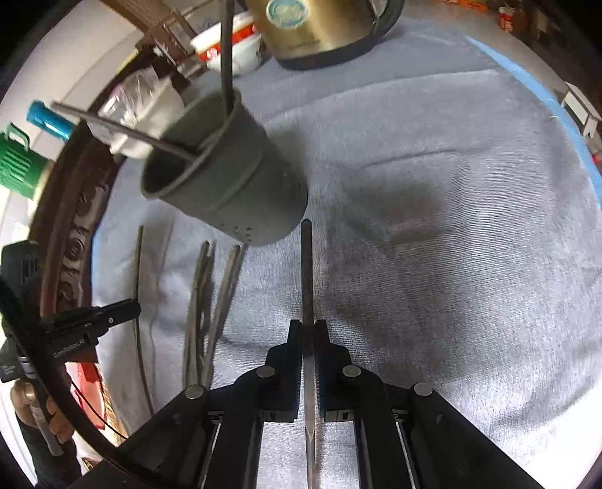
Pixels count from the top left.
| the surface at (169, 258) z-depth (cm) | 23.3 |
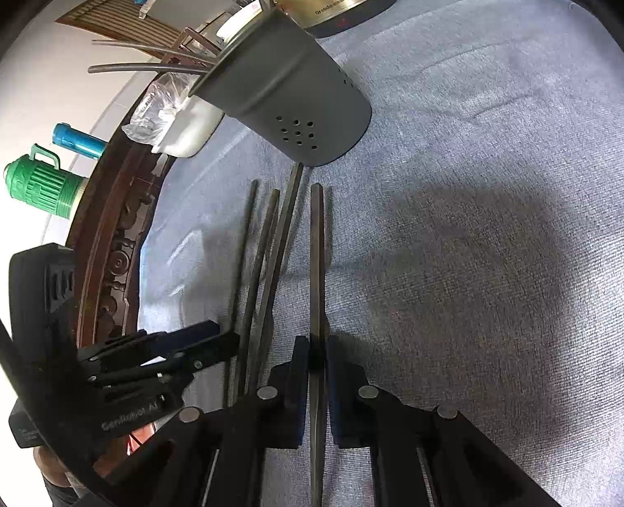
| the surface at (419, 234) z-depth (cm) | 11.2 |
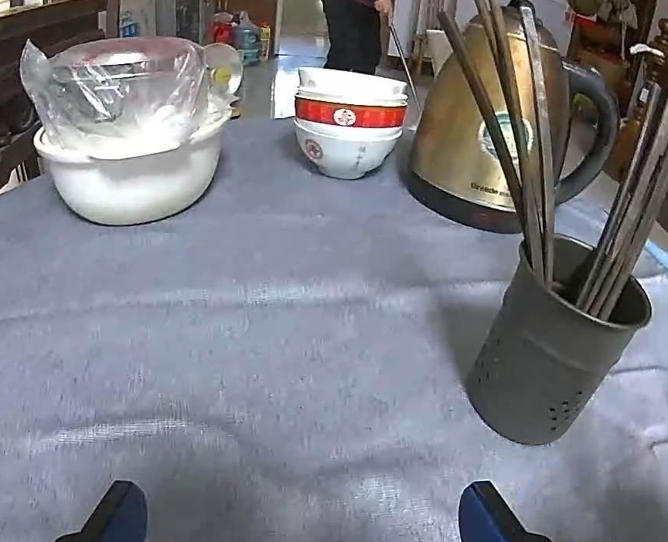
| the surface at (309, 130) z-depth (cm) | 46.9 |
